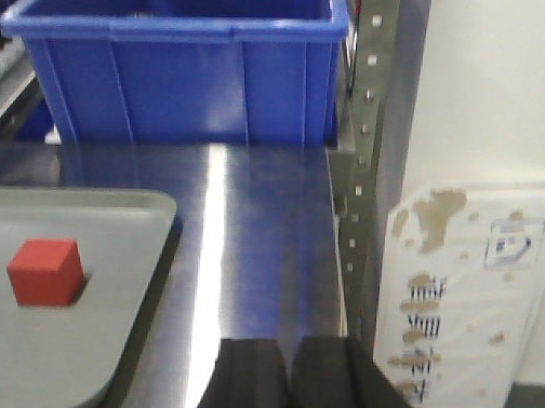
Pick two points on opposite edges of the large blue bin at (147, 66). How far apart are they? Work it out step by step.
Physical span ≈ 31.9 cm
Edge pixels: (35, 66), (336, 66)
Span in the image = 336 − 35 = 301 px
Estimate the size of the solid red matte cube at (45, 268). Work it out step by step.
Physical span ≈ 4.6 cm
Edge pixels: (45, 239), (45, 306)
Span in the image = 306 − 239 = 67 px
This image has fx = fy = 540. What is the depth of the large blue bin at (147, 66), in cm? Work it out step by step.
Depth = focal length × physical span ÷ span in the image = 540 × 31.9 ÷ 301 = 57.2 cm
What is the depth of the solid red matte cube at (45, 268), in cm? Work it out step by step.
Depth = focal length × physical span ÷ span in the image = 540 × 4.6 ÷ 67 = 37.1 cm
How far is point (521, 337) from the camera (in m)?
1.046
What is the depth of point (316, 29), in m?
0.528
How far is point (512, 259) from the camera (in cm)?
94.4
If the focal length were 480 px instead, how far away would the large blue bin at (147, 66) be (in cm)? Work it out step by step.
Depth = focal length × physical span ÷ span in the image = 480 × 31.9 ÷ 301 = 50.9 cm
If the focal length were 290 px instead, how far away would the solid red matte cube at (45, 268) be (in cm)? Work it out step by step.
Depth = focal length × physical span ÷ span in the image = 290 × 4.6 ÷ 67 = 19.9 cm
